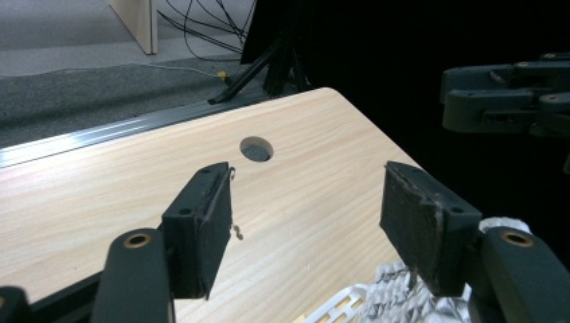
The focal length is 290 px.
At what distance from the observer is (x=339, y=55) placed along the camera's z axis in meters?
1.245

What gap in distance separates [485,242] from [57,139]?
1.301m

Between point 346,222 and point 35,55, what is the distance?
1564 mm

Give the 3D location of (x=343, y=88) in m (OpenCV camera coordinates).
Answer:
(0.261, -0.316, 1.269)

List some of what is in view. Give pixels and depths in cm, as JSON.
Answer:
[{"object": "small white rack", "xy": [336, 306], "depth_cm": 29.2}]

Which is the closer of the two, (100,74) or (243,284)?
(243,284)

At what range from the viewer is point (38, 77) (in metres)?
1.193

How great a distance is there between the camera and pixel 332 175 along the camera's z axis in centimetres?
43.0

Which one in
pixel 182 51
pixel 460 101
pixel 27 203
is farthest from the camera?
pixel 182 51

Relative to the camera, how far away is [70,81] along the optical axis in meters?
1.230

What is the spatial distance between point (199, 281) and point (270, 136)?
1.245 feet

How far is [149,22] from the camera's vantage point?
138.3 cm

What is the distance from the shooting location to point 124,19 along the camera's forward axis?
5.207 feet

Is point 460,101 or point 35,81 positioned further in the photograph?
point 35,81

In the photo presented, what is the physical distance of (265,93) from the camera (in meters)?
1.550

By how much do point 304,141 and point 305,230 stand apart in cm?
15.7

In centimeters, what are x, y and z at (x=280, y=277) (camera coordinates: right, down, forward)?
(-0.4, 12.3, 30.6)

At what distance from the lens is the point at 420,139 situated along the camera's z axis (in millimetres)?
1011
